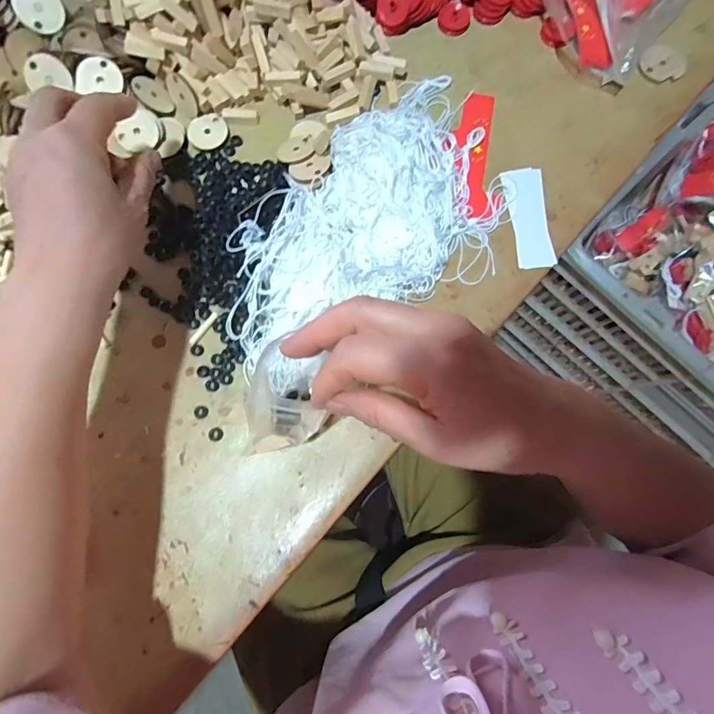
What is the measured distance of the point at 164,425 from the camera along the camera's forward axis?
13.14 inches

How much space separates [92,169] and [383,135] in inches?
8.01

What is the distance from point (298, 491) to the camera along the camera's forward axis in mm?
320

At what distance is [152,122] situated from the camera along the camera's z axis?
362mm

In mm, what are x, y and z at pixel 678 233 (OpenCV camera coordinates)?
(369, -141, 492)

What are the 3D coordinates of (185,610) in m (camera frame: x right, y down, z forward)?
(-0.123, 0.182, 0.303)

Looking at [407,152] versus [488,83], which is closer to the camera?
[407,152]

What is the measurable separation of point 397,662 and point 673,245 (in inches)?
20.60

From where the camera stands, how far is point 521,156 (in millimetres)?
375

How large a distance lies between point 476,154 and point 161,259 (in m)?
0.285

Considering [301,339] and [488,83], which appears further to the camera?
[488,83]

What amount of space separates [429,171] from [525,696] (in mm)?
354

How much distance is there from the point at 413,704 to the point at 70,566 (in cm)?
21.9

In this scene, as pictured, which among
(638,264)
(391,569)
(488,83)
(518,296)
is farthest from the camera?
(638,264)

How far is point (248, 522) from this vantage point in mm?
316

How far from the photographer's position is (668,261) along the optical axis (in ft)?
1.610

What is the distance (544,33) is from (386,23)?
144 mm

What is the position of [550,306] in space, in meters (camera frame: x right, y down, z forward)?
(0.262, -0.068, 0.575)

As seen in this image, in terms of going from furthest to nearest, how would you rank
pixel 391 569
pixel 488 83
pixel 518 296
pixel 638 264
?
pixel 638 264 → pixel 391 569 → pixel 488 83 → pixel 518 296

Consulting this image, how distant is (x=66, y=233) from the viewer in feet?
0.784

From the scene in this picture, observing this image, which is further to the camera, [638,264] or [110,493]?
[638,264]

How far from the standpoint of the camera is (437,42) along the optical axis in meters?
0.399

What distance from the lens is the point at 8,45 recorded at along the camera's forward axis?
351mm
